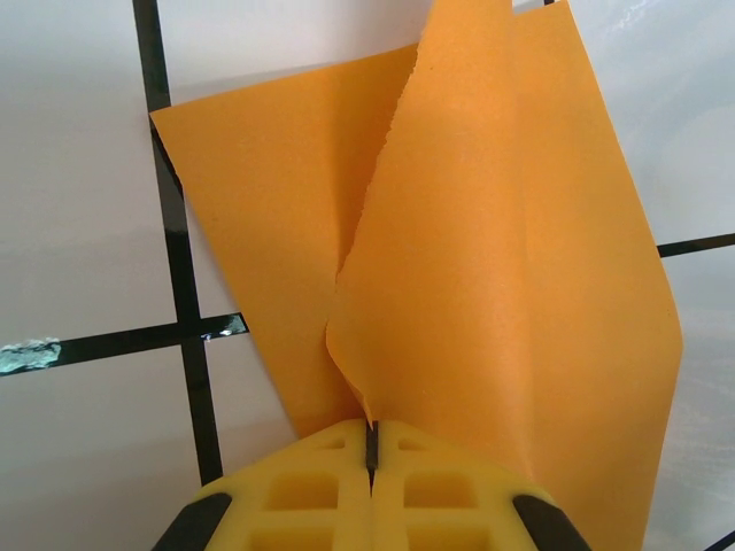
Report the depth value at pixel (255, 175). 8.2 centimetres
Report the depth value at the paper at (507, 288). 8.7 centimetres
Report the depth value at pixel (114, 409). 7.4 centimetres
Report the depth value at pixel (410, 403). 8.7 centimetres
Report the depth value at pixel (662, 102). 13.4 centimetres
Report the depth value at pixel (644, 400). 12.3 centimetres
